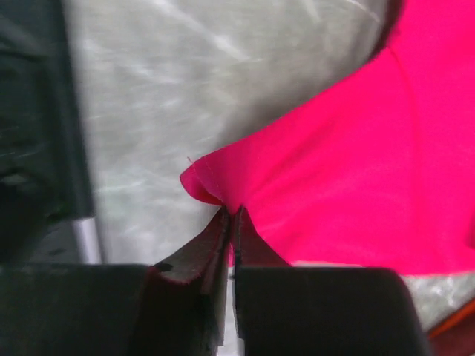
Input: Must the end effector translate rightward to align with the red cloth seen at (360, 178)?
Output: yes
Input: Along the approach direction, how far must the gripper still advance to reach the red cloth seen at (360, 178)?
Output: about 0.046 metres
